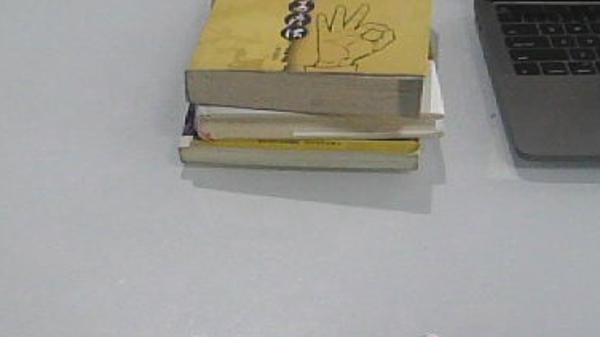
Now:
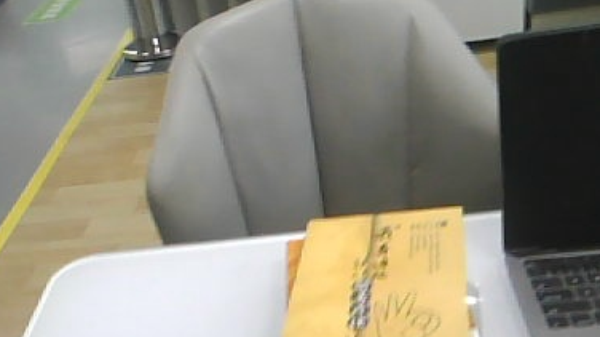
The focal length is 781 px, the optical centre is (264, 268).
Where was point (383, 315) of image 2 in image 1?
[326, 27]
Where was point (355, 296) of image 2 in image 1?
[294, 5]
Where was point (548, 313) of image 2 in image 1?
[516, 60]
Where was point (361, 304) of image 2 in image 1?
[301, 14]
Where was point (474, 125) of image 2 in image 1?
out of view
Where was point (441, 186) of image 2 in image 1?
out of view
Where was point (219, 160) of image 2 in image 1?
out of view
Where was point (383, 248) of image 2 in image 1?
out of view
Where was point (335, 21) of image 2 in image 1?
out of view
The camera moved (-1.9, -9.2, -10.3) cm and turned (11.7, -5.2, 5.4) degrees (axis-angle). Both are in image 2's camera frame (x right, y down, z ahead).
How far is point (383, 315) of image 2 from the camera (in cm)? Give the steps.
In image 1: (326, 27)
Lens distortion: small
With the camera's turn undone = (326, 27) rotated by (-11.7, 5.2, -5.4) degrees = (379, 184)
Disparity in y = 184 - 315 = -131 px
Pixels from centre = 184 - 268 = -84 px
Depth = (focal length * move down - pixels from centre * move ahead) / disparity = (781 * (-9.2) - (-84) * (-10.3)) / (-131) = (-7185.2 - 865.2) / (-131) = -8050.4 / (-131) = 61.5 cm
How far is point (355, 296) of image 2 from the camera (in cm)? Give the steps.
In image 1: (294, 5)
Lens distortion: small
With the camera's turn undone = (294, 5) rotated by (-11.7, 5.2, -5.4) degrees = (346, 167)
Disparity in y = 167 - 296 = -129 px
Pixels from centre = 167 - 268 = -101 px
Depth = (focal length * move down - pixels from centre * move ahead) / disparity = (781 * (-9.2) - (-101) * (-10.3)) / (-129) = (-7185.2 - 1040.3) / (-129) = -8225.5 / (-129) = 63.8 cm
